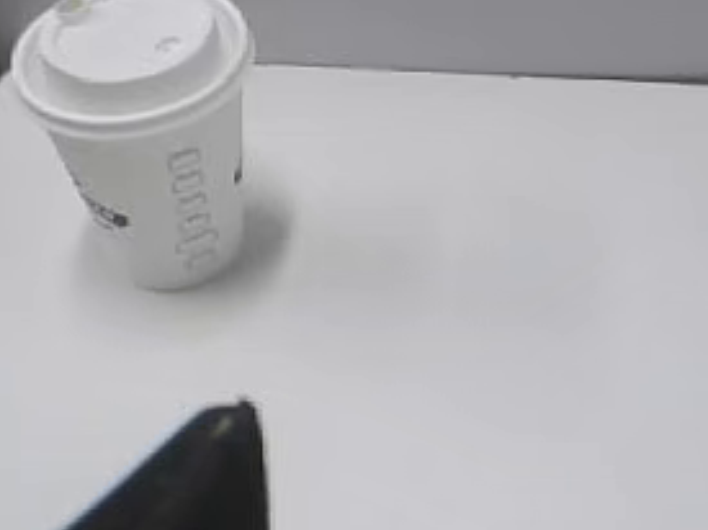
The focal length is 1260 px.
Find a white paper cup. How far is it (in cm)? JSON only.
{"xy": [130, 73], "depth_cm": 47.1}
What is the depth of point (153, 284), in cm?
53.0
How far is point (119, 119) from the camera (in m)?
0.471
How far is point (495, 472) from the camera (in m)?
0.480
